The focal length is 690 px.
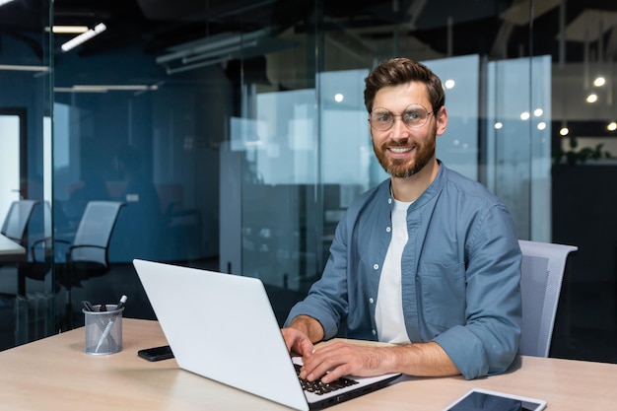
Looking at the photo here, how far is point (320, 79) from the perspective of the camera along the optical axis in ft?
16.5

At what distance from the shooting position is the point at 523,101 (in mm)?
4535

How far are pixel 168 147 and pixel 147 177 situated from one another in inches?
10.5

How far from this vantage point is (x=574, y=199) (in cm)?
452

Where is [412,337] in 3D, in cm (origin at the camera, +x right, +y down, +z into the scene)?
(29, 37, 193)

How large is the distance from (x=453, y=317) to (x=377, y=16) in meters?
3.54

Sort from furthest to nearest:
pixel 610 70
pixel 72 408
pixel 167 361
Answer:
pixel 610 70
pixel 167 361
pixel 72 408

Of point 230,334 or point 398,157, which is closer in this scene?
point 230,334

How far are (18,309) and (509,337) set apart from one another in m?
3.09

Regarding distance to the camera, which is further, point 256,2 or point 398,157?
point 256,2

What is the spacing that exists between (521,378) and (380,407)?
0.38 meters

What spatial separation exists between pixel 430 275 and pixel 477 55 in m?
3.15

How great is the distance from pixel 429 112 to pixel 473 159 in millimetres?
2892

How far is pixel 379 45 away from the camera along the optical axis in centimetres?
496

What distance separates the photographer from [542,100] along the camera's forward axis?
177 inches

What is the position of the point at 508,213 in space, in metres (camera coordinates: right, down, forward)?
(0.53, 0.02, 1.83)

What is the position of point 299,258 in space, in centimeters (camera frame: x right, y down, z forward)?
(-7, 40, 518)

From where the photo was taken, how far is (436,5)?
190 inches

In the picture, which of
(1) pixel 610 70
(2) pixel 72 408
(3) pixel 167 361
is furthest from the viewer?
(1) pixel 610 70

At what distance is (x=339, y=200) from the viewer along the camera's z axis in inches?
200

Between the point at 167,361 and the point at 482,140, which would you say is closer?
the point at 167,361

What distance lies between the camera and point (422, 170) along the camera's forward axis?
1982 millimetres

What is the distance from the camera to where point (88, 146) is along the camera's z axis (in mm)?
4828
